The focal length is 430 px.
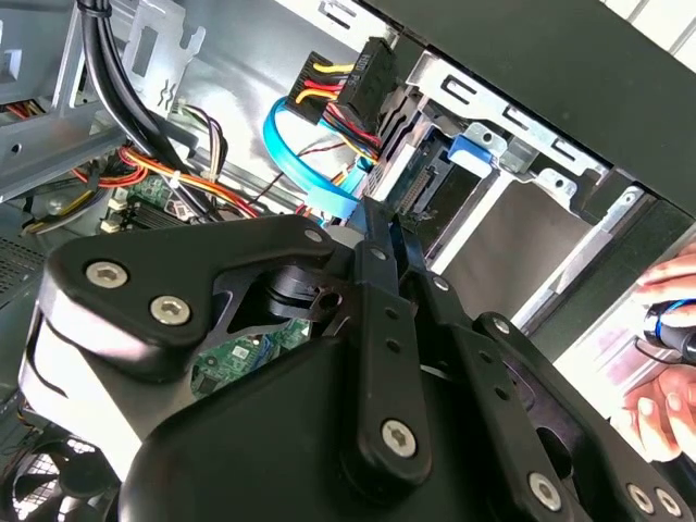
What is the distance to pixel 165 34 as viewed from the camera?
23.6cm

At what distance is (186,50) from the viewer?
0.240m

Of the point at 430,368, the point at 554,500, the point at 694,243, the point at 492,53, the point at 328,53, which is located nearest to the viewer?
the point at 554,500

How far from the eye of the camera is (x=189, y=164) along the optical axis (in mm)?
323

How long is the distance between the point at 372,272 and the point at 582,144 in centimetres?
10.1

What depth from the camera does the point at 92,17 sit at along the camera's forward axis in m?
0.164

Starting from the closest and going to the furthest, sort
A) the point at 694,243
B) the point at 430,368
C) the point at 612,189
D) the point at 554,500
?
the point at 554,500 < the point at 430,368 < the point at 612,189 < the point at 694,243

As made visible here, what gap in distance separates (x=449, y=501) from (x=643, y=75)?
145mm

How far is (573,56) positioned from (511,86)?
20 mm

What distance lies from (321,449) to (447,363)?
0.133ft

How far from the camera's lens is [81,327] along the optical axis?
0.066m

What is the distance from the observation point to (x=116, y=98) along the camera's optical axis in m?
0.196

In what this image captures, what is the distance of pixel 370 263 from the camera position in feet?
0.363

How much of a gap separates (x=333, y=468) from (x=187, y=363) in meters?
0.029

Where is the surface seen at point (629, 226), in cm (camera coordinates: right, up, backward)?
(10.8, 1.2, -16.4)

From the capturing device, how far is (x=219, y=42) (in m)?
0.291

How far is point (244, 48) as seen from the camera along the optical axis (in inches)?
11.51

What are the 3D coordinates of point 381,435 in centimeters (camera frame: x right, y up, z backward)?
(0.5, -2.6, -6.3)

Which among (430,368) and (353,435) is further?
(430,368)

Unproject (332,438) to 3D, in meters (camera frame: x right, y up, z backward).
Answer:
(-0.002, -0.028, -0.067)

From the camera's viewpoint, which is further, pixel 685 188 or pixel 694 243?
pixel 694 243

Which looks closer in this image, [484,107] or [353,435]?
[353,435]
